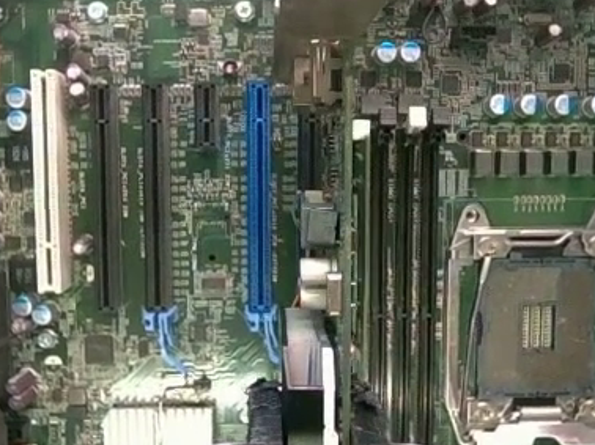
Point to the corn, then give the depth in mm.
not in frame
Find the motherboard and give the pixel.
<189, 305>
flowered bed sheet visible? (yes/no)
no
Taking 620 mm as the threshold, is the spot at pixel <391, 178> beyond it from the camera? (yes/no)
no
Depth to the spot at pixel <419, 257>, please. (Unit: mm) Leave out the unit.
257
